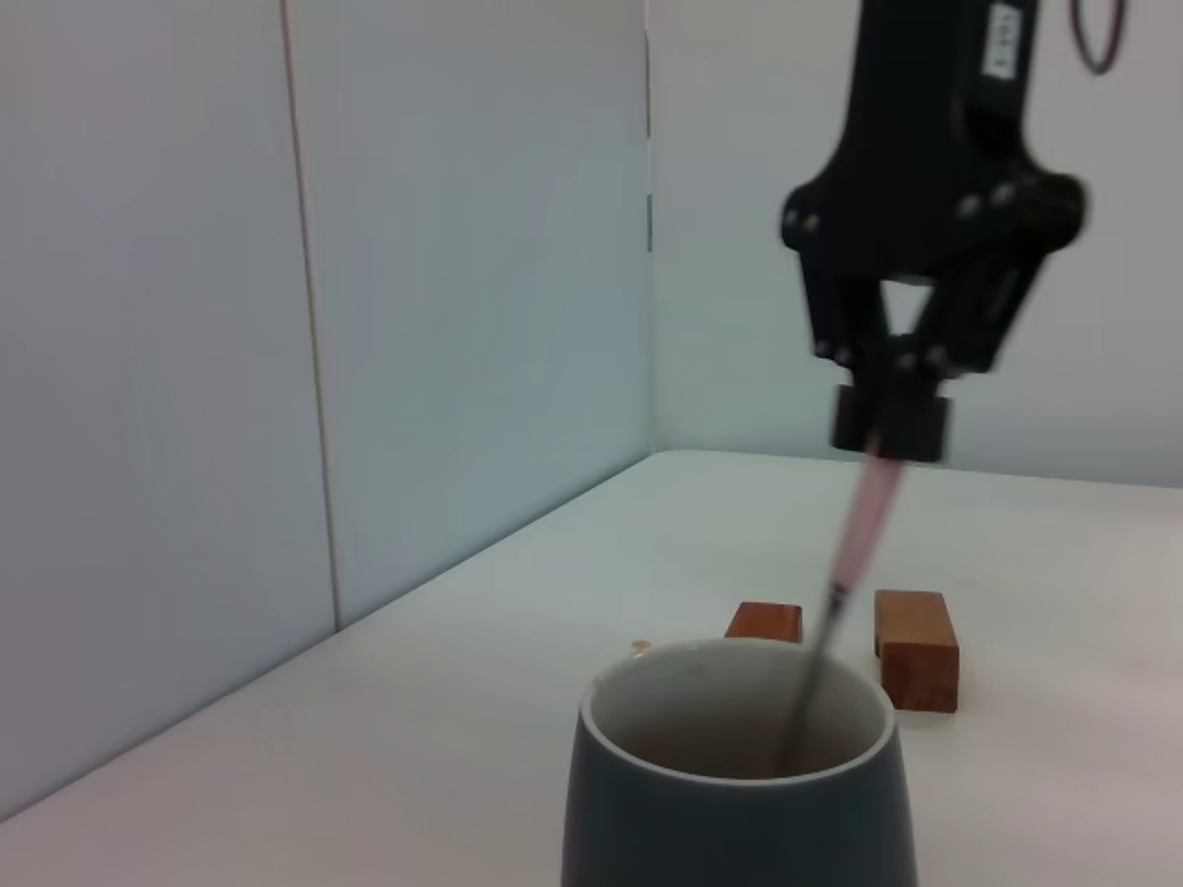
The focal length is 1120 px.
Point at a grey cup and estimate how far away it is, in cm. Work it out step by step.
Pixel: (671, 804)
Edge pixels: (572, 763), (901, 763)
Size in the image = 901 - 572 = 329 px
Physical size: about 7.7 cm
Depth = focal length * physical size / size in the image = 1120 * 7.7 / 329 = 26.2 cm
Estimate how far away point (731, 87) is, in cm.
79.9
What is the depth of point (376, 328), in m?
0.569
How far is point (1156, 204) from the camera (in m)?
0.711
